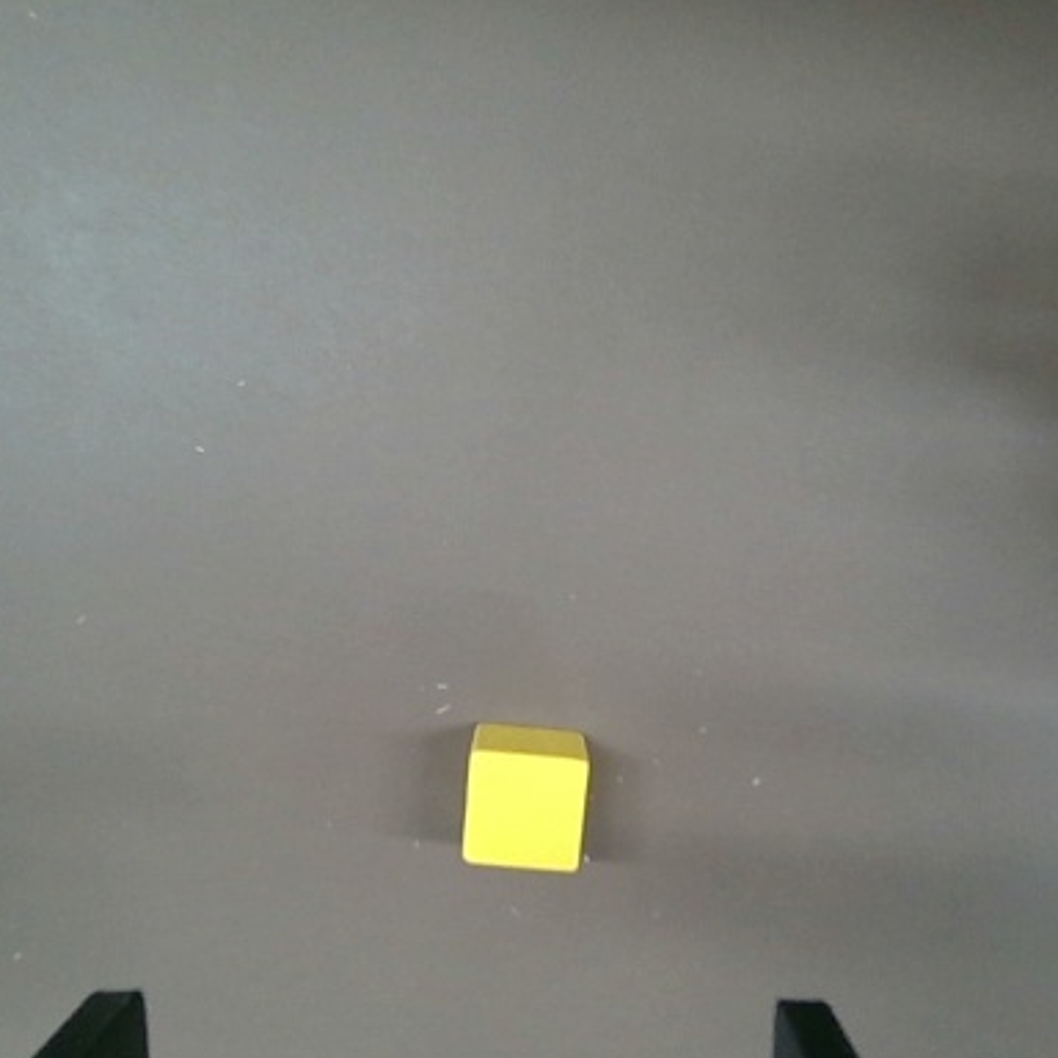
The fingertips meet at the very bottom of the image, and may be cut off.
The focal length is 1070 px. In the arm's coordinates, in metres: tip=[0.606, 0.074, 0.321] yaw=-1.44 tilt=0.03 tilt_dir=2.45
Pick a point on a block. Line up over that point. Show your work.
Block: at (524, 770)
Where the gripper would land: (525, 672)
Error right in the image ~ 0.000 m
Error up in the image ~ -0.035 m
Image right, in the arm's axes = (cos(yaw), sin(yaw)) = (cos(-1.44), sin(-1.44)) = (0.130, -0.991)
Image up, in the arm's axes = (-sin(yaw), cos(yaw)) = (0.991, 0.130)
Move = error right * image right + error up * image up = 0.000 * (0.130, -0.991) + (-0.035) * (0.991, 0.130) = (-0.035, -0.005) m
New position = tip + move = (0.606, 0.074) + (-0.035, -0.005) = (0.571, 0.069) m
Distance to move = sqrt((-0.035)**2 + (-0.005)**2) = 0.035 m
Lined up before the move (within 0.02 m)? 0.035 >= 0.02, so no
